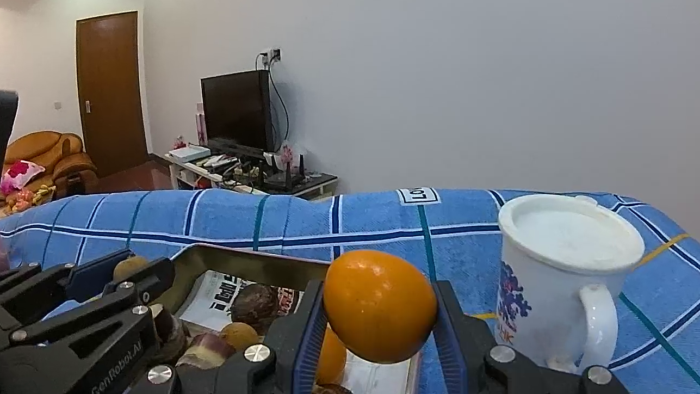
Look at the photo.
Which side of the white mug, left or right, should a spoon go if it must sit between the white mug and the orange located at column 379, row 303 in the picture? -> Left.
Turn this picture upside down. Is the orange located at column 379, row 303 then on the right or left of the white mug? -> Right.
